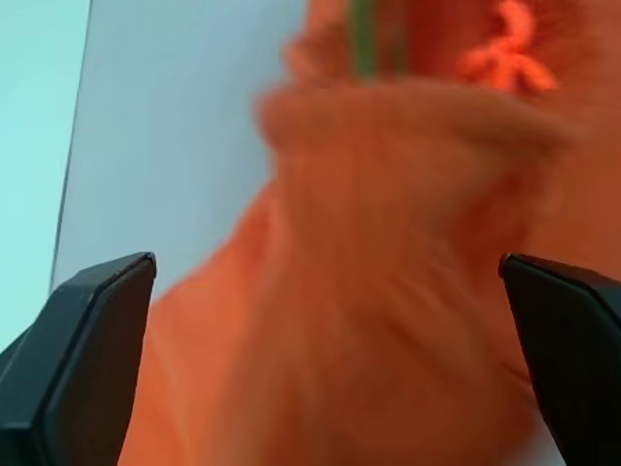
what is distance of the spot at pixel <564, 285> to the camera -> 8.5 centimetres
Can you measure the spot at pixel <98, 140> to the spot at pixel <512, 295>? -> 25.8 centimetres
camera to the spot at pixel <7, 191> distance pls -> 31.8 centimetres
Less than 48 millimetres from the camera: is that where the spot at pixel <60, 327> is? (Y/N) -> N
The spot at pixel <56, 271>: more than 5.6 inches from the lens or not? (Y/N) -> Y
